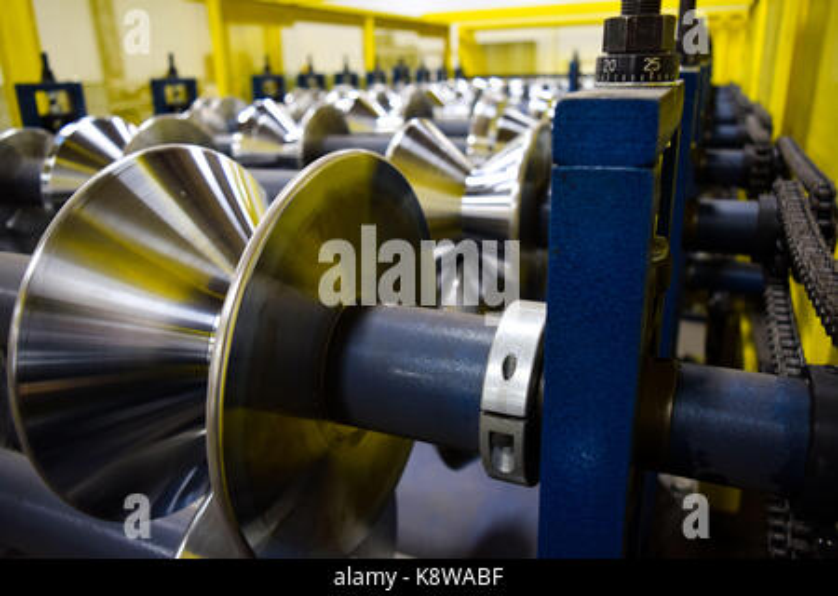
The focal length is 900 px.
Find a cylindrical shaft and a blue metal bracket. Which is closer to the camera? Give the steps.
Cylindrical shaft: at (410, 373), depth ≈ 43.9 cm
Blue metal bracket: at (602, 304), depth ≈ 36.1 cm
Compare the depths: 36.1 < 43.9
Closer: blue metal bracket
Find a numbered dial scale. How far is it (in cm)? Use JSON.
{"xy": [637, 67], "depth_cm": 38.4}
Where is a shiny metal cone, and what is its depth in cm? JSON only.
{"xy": [285, 371], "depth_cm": 44.6}
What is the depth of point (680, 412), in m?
0.40
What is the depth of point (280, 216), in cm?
42.3
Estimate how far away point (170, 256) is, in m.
0.53
